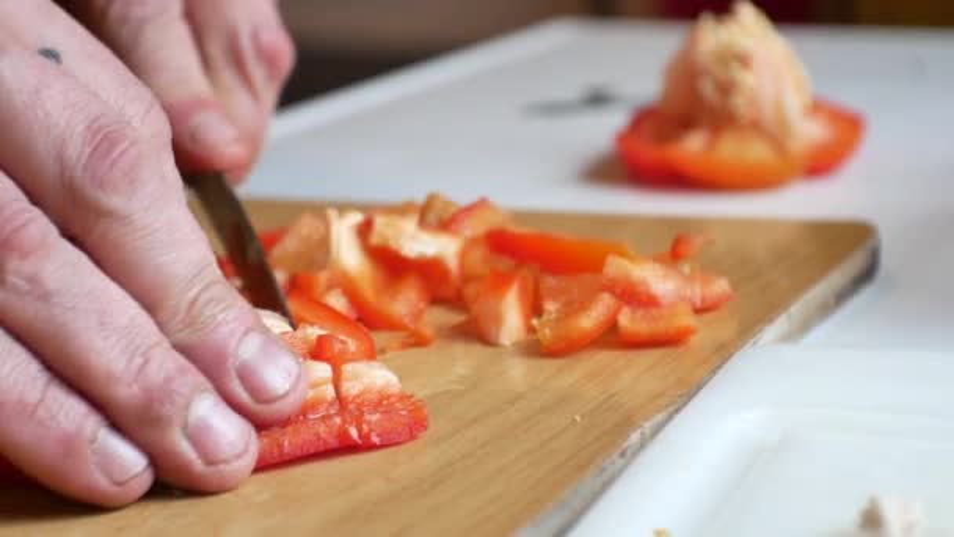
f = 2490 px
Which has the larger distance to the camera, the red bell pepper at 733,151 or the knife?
red bell pepper
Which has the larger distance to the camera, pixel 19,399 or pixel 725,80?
pixel 725,80
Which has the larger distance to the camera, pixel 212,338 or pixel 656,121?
pixel 656,121
